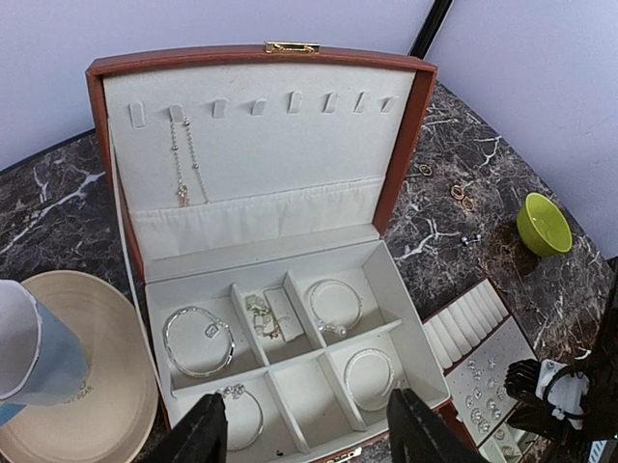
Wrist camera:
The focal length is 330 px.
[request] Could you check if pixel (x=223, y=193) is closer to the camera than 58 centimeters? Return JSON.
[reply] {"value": true}
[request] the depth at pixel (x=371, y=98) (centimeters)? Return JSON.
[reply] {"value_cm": 23.0}
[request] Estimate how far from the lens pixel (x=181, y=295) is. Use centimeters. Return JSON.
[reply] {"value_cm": 27.8}
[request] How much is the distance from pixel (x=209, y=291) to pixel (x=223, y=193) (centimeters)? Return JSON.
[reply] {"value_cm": 9.8}
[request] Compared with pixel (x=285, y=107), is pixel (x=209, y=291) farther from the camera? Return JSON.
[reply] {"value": true}
